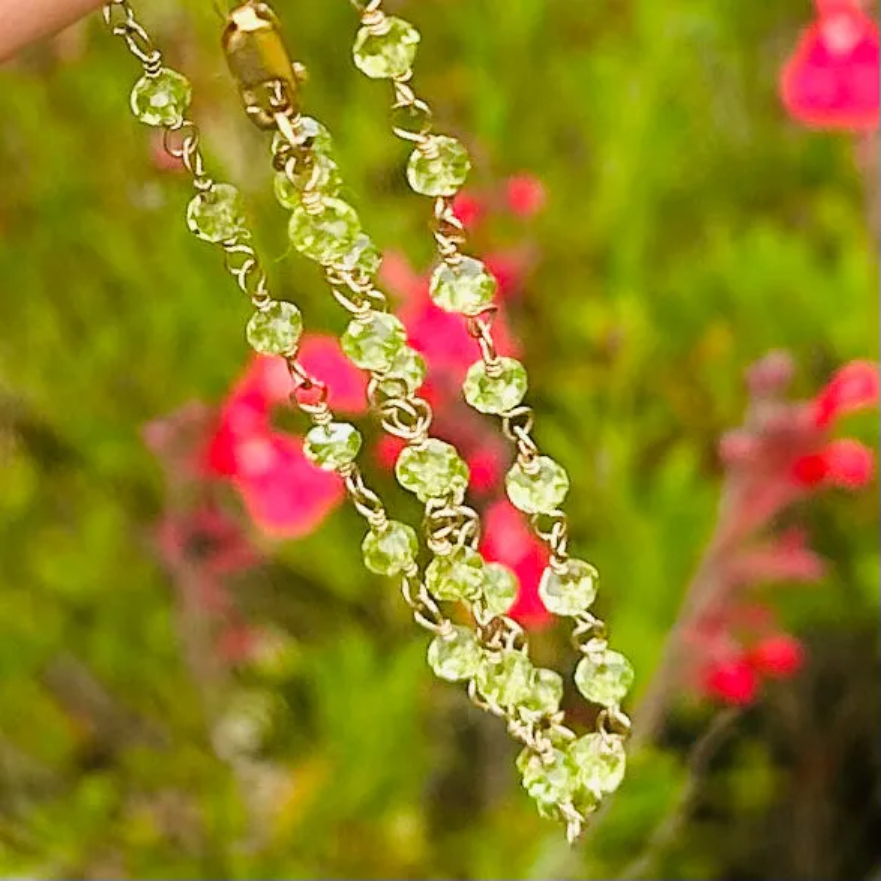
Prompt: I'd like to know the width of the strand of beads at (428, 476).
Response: 0.3 cm

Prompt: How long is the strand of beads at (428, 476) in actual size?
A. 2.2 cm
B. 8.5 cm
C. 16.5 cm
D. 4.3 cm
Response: D

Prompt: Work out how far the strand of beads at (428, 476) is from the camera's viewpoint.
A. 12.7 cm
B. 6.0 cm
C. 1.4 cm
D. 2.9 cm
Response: A

